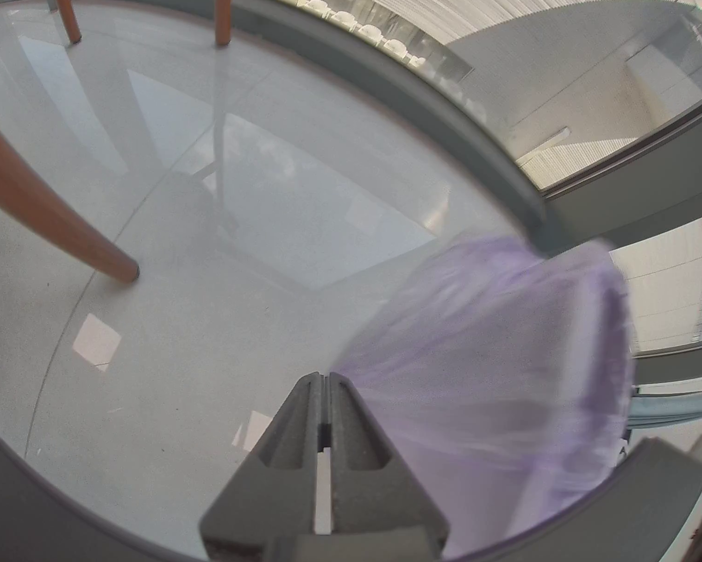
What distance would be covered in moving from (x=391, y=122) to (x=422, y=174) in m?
0.111

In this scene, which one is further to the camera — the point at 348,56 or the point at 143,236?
the point at 348,56

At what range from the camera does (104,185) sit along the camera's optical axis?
0.588 ft

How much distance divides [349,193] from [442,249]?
176mm

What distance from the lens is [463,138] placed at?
39.2 centimetres

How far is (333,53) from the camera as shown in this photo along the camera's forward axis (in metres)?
0.305

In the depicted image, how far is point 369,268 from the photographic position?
31.3cm

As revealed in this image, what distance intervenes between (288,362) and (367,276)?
142mm

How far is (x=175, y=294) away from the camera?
0.689ft

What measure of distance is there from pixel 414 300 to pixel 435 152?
29.0 cm

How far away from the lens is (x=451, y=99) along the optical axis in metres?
0.393

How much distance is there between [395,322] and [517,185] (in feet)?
1.380

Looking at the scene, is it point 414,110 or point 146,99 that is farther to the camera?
point 414,110

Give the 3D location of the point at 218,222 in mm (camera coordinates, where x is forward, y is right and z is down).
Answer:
(238, -147, -64)

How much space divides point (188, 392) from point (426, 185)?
1.458ft

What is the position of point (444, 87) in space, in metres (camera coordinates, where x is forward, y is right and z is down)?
(0.381, 0.200, -0.374)

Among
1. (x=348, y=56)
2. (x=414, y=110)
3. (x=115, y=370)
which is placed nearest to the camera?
(x=115, y=370)

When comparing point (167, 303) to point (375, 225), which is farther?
point (375, 225)

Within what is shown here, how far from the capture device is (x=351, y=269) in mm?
302

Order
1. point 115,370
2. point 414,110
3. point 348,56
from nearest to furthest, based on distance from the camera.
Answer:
point 115,370, point 348,56, point 414,110

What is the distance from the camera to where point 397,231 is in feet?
1.122

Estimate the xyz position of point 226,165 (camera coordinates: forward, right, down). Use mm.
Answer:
(248, -150, -141)

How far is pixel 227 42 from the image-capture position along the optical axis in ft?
0.837
